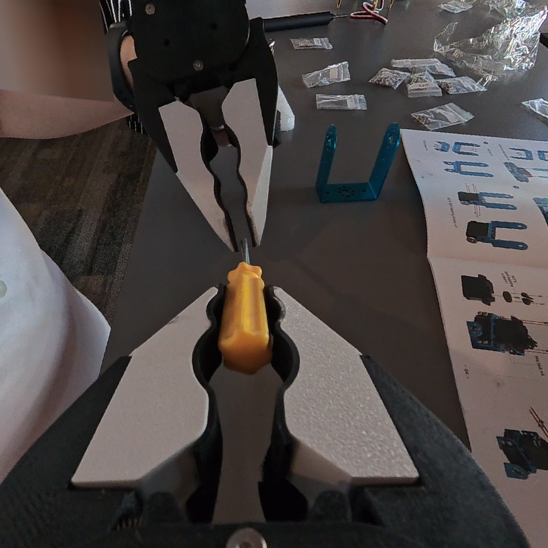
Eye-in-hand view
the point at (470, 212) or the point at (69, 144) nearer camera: The point at (470, 212)
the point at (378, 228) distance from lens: 32 cm
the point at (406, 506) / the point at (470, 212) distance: 32 cm
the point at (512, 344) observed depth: 24 cm
